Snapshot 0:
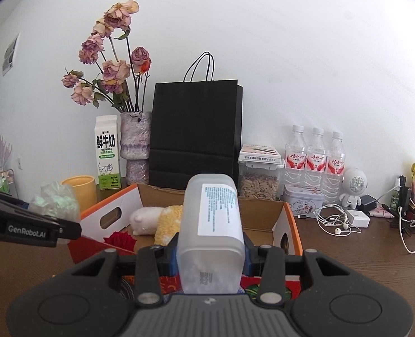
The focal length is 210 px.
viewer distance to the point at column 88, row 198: 43.4cm
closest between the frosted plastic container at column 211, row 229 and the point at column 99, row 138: the frosted plastic container at column 211, row 229
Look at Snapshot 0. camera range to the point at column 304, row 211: 47.7cm
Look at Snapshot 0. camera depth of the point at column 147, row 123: 60.2cm
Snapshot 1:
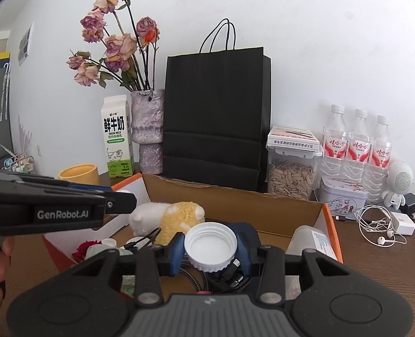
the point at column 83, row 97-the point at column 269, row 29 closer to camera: the point at column 269, row 29
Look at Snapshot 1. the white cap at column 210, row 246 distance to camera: 13.9cm
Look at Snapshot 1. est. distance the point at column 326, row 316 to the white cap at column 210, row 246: 10.6cm
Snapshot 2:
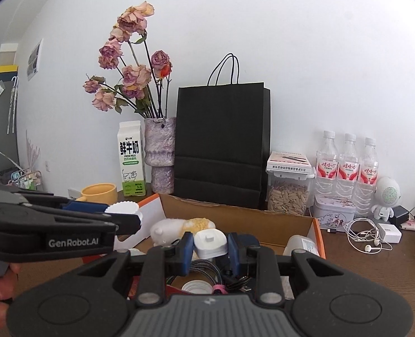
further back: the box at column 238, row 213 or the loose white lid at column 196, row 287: the box
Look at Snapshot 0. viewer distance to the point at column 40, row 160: 100.0cm
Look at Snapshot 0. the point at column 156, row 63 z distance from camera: 66.1cm
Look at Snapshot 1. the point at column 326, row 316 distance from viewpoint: 3.9cm
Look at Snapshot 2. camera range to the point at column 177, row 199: 43.0cm
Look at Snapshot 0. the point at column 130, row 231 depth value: 38.0cm
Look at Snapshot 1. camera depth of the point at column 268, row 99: 42.3cm
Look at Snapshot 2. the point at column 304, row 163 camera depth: 41.3cm
